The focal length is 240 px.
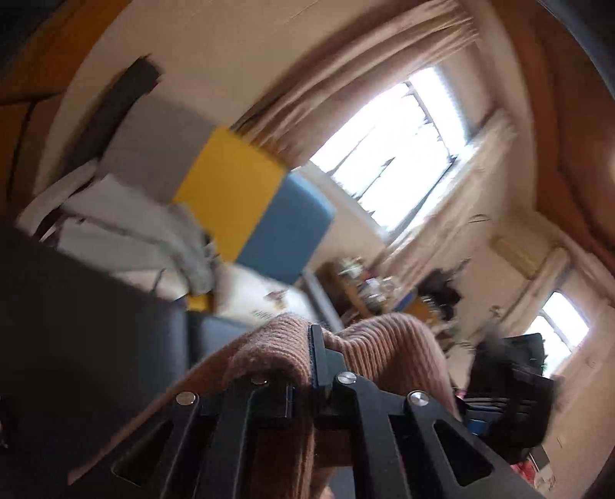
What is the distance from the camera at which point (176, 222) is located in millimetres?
768

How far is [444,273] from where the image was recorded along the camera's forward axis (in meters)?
2.30

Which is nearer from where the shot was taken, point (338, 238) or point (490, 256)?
point (338, 238)

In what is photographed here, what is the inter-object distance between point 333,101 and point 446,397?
1.14 m

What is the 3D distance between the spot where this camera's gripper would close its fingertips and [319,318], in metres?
1.00

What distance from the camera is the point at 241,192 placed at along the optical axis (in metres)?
0.92

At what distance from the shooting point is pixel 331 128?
93.2 centimetres

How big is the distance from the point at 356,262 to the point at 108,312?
1.57 meters

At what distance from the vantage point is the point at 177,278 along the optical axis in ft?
2.34

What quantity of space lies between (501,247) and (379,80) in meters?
2.84

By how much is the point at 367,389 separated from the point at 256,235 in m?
1.01

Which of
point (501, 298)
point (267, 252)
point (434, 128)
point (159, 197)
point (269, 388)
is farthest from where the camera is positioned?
point (501, 298)

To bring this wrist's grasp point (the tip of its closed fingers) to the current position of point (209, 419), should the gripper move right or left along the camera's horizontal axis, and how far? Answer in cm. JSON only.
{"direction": "left", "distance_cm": 3.0}

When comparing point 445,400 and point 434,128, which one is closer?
point 445,400

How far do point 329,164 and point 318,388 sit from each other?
1.44 m

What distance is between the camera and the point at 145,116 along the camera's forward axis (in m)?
0.61

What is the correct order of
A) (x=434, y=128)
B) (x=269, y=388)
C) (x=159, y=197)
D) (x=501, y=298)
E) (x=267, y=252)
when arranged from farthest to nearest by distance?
(x=501, y=298)
(x=434, y=128)
(x=267, y=252)
(x=159, y=197)
(x=269, y=388)

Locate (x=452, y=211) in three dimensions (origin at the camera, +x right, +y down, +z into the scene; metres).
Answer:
(1.159, -0.437, 1.531)

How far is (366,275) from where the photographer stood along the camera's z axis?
5.836 ft

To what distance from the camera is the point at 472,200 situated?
1540 mm

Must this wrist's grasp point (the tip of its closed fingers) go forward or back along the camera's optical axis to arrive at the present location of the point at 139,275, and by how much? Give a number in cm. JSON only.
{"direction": "forward", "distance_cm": 46.2}

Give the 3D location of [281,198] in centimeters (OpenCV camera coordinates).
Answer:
(-9.1, -31.0, 102.3)

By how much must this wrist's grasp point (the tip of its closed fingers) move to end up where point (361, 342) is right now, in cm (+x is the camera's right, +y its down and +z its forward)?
(3.2, 0.5, -1.2)

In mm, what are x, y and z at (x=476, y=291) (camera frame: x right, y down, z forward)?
(2259, 307, 2470)

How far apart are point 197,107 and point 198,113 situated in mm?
48

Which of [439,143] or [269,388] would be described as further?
[439,143]

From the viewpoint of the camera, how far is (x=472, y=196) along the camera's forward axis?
151.4cm
